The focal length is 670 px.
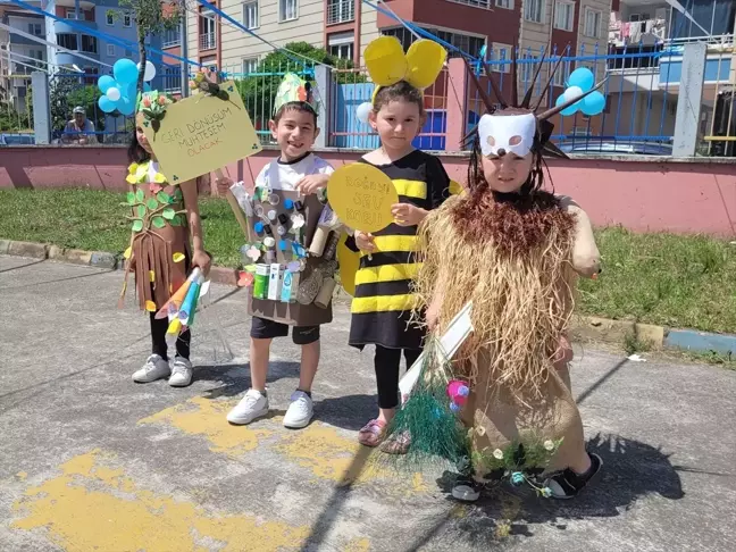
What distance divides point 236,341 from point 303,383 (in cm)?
148

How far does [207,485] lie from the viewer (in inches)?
104

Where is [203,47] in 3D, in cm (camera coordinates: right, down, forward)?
(-663, -924, 2694)

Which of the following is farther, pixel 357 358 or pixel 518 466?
pixel 357 358

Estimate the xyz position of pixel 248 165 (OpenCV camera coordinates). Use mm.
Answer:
(-1900, -1756, 10578)

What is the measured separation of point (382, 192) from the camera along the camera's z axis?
2.61 m

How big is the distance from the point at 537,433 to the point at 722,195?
5545mm

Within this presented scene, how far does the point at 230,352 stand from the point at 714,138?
19.0 feet

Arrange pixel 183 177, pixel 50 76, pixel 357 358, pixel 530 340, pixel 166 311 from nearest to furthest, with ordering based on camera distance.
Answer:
pixel 530 340 → pixel 183 177 → pixel 166 311 → pixel 357 358 → pixel 50 76

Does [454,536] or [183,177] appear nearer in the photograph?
[454,536]

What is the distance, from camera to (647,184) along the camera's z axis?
7.23 meters

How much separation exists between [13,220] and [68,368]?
5.82 meters

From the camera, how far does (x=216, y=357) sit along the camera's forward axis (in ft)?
14.0

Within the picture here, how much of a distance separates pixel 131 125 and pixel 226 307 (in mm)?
6335

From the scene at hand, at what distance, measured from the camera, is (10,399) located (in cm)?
349

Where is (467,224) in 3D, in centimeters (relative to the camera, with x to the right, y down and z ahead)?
(36, -18, 238)

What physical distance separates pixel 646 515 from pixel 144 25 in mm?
12593

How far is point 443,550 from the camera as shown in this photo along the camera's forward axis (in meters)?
2.25

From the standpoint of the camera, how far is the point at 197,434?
10.2 feet

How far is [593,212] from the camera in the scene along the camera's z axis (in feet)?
24.9

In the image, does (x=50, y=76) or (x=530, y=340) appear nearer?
(x=530, y=340)

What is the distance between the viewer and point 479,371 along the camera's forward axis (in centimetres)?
242

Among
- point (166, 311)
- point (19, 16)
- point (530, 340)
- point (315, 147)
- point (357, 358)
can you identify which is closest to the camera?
point (530, 340)
